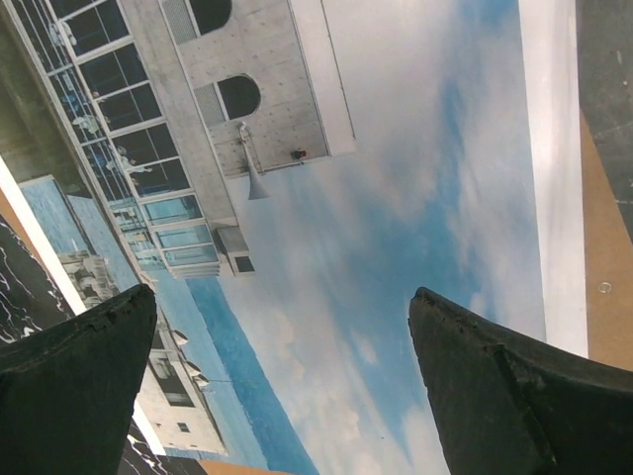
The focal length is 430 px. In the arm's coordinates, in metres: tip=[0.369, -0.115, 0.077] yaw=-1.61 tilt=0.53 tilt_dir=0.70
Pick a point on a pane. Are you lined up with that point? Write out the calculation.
Pane: pixel (174, 210)
Where the gripper would land: (325, 228)
Gap right in the picture ≈ -0.081 m
Gap up in the picture ≈ -0.004 m
Picture right, in the arm's axes = (cos(yaw), sin(yaw)) = (cos(-1.61), sin(-1.61)) = (-0.039, -0.999)
Picture up, in the arm's axes = (-sin(yaw), cos(yaw)) = (0.999, -0.039)
Move = gap right * picture right + gap up * picture up = -0.081 * (-0.039, -0.999) + (-0.004) * (0.999, -0.039) = (-0.001, 0.081) m
Goal = tip + move = (0.369, -0.115) + (-0.001, 0.081) = (0.368, -0.034) m
Length of the move = sqrt((-0.001)^2 + 0.081^2) = 0.081 m
Lined up (within 0.02 m)? 0.081 >= 0.02, so no
